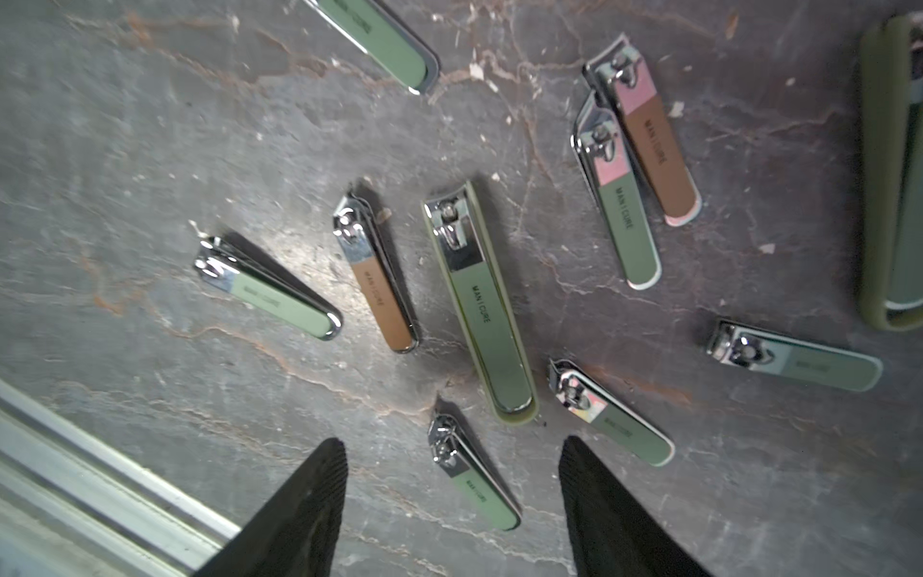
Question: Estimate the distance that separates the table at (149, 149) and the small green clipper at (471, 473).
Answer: Approximately 6.6in

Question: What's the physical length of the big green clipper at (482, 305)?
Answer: Approximately 3.3in

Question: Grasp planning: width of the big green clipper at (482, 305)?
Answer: Approximately 0.7in

